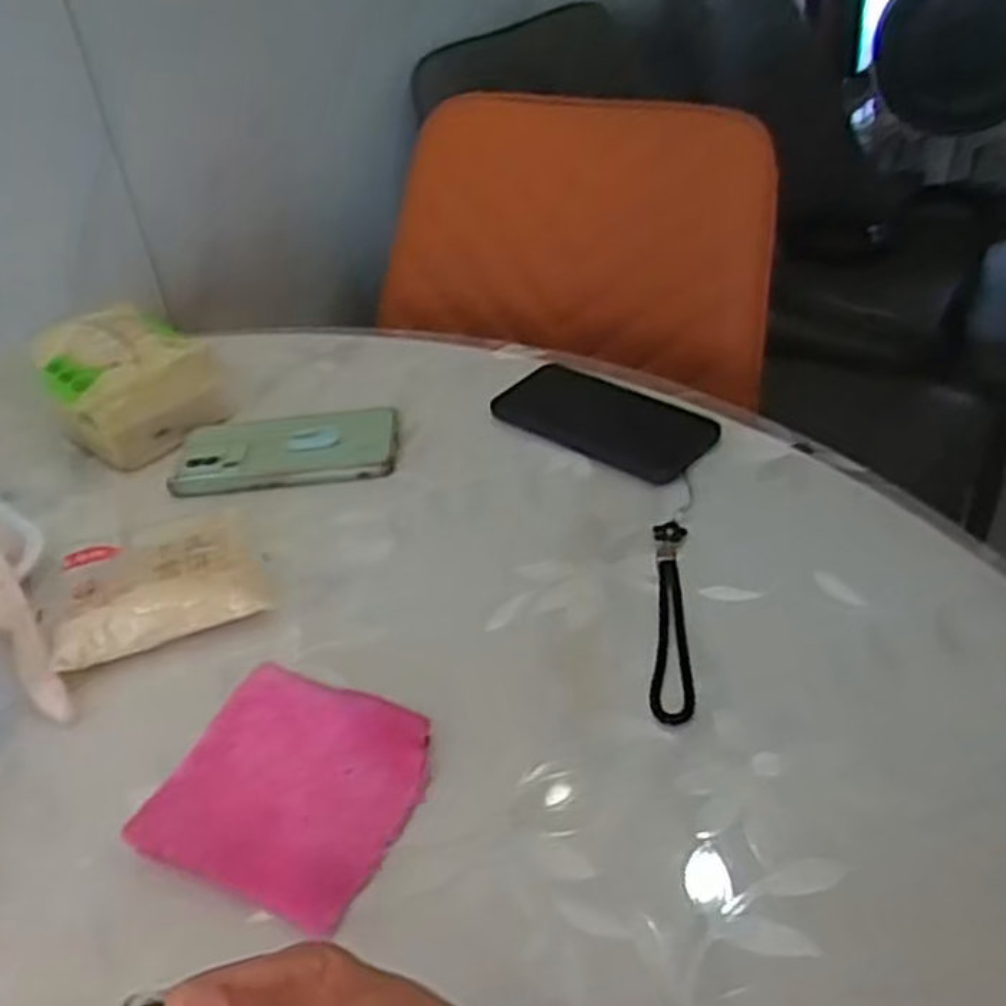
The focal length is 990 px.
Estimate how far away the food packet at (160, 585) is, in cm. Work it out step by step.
Edges: (53, 628), (260, 566)
Real size across the view ≈ 13.2 cm
Size in pixels = sqrt((260 - 53)^2 + (628 - 566)^2) = 216 px
Depth = focal length * real size / size in pixels = 990 * 13.2 / 216 = 60.5 cm
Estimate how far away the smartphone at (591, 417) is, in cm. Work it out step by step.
Edges: (509, 387), (700, 458)
Real size across the view ≈ 14.4 cm
Size in pixels = sqrt((700 - 509)^2 + (458 - 387)^2) = 204 px
Depth = focal length * real size / size in pixels = 990 * 14.4 / 204 = 69.9 cm
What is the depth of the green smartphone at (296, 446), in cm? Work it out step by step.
Edges: (174, 464), (399, 440)
Real size across the view ≈ 16.1 cm
Size in pixels = sqrt((399 - 174)^2 + (464 - 440)^2) = 226 px
Depth = focal length * real size / size in pixels = 990 * 16.1 / 226 = 70.5 cm
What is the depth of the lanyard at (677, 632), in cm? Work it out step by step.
Edges: (672, 519), (671, 726)
Real size across the view ≈ 11.6 cm
Size in pixels = sqrt((672 - 671)^2 + (726 - 519)^2) = 207 px
Depth = focal length * real size / size in pixels = 990 * 11.6 / 207 = 55.5 cm
